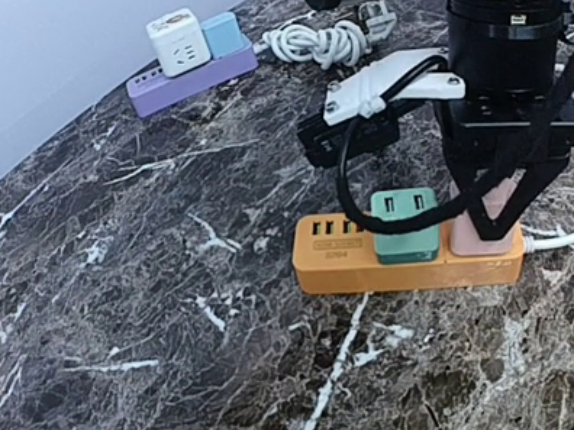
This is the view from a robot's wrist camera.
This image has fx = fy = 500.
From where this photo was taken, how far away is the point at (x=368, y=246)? approximately 33.3cm
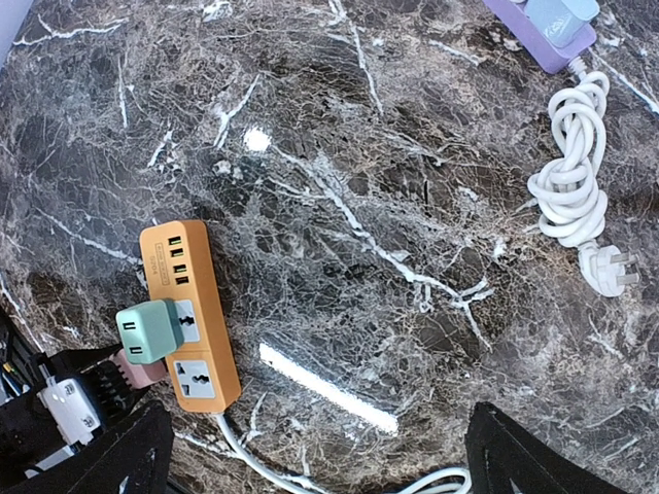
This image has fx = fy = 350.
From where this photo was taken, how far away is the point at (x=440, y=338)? approximately 25.0cm
